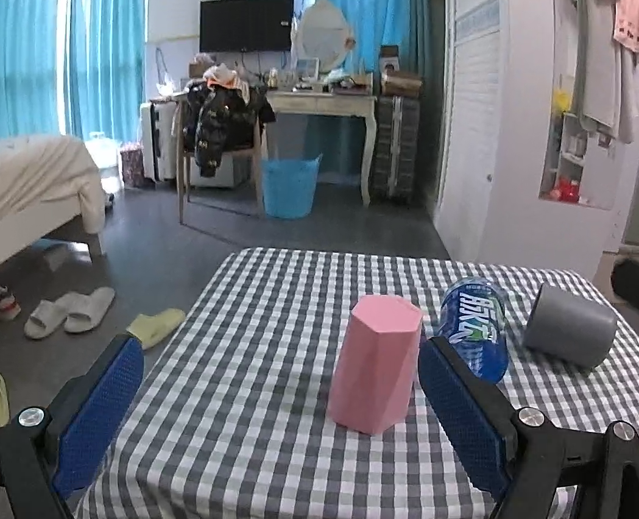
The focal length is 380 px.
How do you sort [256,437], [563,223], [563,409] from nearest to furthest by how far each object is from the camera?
1. [256,437]
2. [563,409]
3. [563,223]

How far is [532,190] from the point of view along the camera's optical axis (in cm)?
117.9

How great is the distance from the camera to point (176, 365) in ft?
1.04

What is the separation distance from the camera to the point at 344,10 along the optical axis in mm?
2271

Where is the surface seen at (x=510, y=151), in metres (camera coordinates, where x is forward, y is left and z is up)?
(1.139, -0.667, 0.358)

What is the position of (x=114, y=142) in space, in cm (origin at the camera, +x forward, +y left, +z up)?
(248.0, 156.5, 89.1)

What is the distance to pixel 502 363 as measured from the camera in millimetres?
282

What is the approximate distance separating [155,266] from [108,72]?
7.874ft

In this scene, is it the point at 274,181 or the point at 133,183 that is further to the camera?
the point at 133,183

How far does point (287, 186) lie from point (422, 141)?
100.8 cm

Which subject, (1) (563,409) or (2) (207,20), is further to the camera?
(2) (207,20)

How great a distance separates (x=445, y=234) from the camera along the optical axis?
73.97 inches

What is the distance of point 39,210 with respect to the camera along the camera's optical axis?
1116mm

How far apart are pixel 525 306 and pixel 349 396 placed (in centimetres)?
30.7

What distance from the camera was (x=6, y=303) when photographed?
1.02 m

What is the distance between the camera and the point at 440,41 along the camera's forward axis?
2.23 metres

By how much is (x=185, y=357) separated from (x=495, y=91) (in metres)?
1.32

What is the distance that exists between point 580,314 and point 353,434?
0.26 m

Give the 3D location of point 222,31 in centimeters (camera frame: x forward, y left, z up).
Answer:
(236.6, 69.6, 170.0)

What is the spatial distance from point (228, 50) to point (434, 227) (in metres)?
1.94

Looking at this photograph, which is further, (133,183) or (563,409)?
(133,183)

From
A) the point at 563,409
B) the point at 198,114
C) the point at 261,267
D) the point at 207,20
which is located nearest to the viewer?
the point at 563,409

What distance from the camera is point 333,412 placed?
0.28 m
